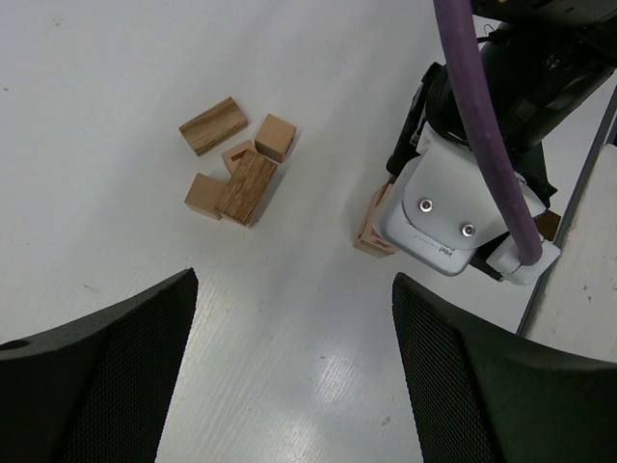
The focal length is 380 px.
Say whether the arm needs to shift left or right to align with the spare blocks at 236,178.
left
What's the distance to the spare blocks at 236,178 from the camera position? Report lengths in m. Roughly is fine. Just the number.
0.32
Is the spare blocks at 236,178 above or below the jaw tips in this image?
above
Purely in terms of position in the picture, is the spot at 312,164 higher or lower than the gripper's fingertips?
higher
